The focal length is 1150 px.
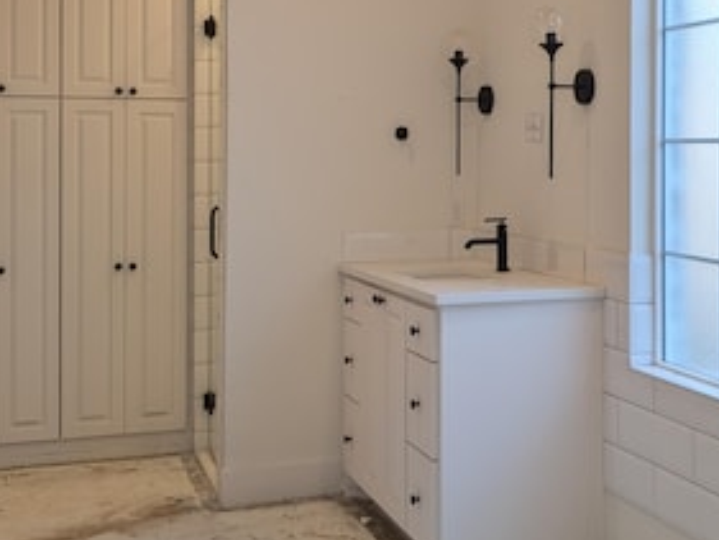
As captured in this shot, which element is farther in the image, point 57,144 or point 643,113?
point 57,144

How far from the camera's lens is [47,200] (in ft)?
16.3

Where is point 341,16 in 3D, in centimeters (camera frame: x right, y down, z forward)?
(-7, -96, 433)

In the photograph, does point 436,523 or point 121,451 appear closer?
point 436,523

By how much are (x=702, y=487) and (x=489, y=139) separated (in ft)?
5.79

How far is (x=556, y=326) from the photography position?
346cm

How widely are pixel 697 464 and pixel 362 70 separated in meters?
2.07

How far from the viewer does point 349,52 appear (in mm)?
4355

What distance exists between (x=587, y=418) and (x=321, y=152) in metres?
1.50

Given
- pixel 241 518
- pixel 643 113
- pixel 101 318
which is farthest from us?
pixel 101 318

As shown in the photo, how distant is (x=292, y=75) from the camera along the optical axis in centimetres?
431

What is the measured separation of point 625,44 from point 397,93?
1.30 metres

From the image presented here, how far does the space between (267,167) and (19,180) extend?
1213 mm

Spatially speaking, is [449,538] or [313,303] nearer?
[449,538]

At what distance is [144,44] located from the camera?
16.4 ft

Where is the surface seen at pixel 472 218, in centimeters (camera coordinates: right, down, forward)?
(44, -20, 448)

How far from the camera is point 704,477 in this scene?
9.75 feet

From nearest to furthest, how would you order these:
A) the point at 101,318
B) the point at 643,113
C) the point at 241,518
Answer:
1. the point at 643,113
2. the point at 241,518
3. the point at 101,318

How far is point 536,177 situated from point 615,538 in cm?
123

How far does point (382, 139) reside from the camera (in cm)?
442

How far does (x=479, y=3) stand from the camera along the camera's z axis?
4.39m

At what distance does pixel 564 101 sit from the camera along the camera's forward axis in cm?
370

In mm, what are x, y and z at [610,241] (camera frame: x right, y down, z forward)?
(762, -83, 3438)
